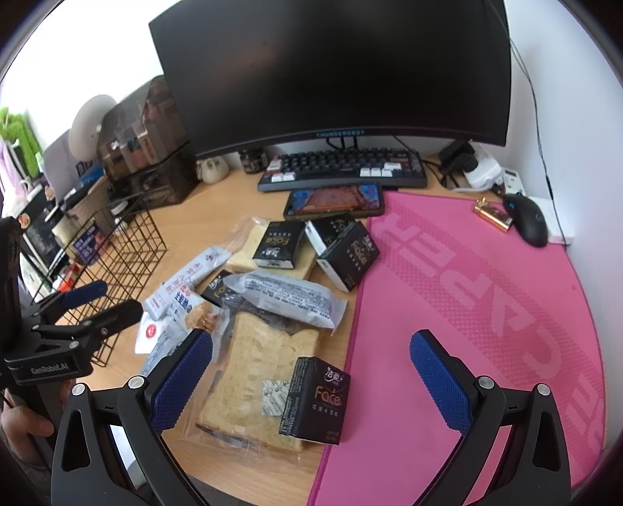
Estimate depth: the black Face tissue pack @ [317, 401]. Give it in cm. 14.8 cm
How far into the scene is the keyboard, counting from the camera? Give it in cm. 39.9 cm
Depth to the bagged bread slice @ [249, 374], please. Give it in cm. 17.3 cm
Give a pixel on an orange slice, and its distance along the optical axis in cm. not visible
Is the point at [425, 189] nearer than 20 cm to the camera or not? no
How far is the pink mat @ [467, 311] from me, looking through this camera? Give it in cm. 20.4 cm
